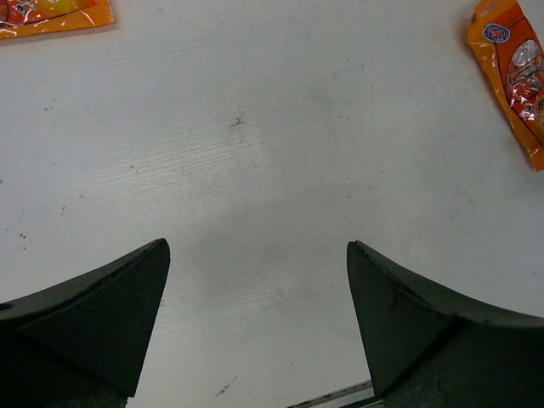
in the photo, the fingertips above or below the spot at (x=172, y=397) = above
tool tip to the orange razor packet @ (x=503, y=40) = 13.8 in
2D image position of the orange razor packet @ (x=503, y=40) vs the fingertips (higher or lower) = higher
